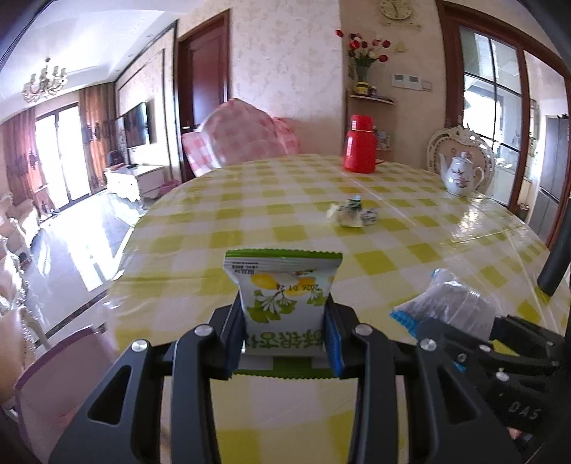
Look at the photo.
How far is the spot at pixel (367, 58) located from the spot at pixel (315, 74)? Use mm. Estimated: 405 millimetres.
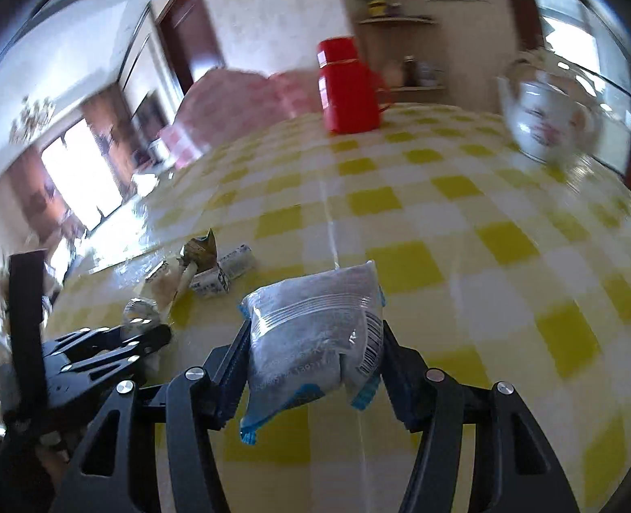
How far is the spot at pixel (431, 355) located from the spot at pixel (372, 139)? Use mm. Estimated: 435 millimetres.
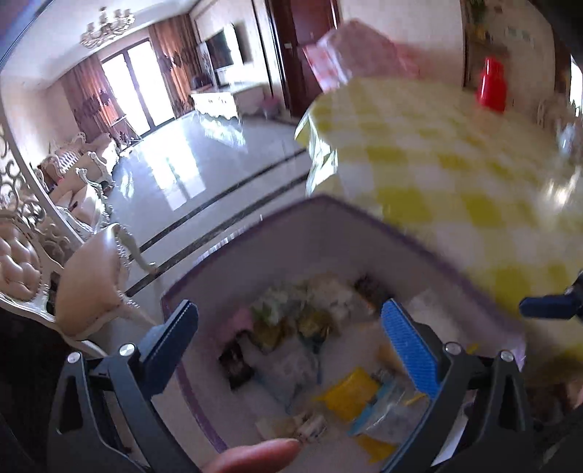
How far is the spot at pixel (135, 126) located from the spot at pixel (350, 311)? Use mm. Estimated: 5277 millimetres.
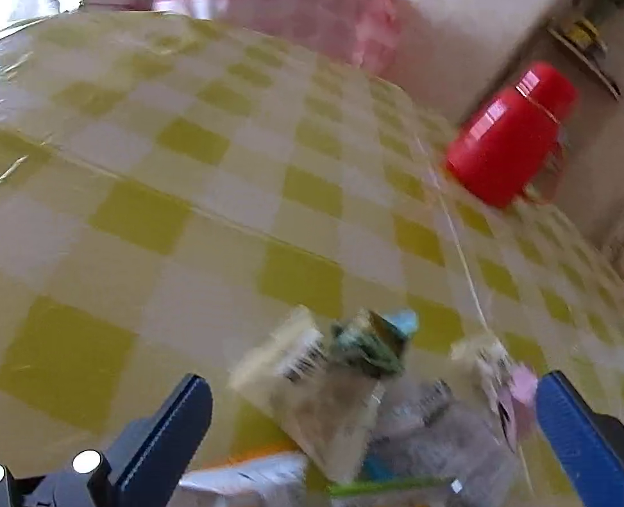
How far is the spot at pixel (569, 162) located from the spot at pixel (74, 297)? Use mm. Estimated: 1470 millimetres.
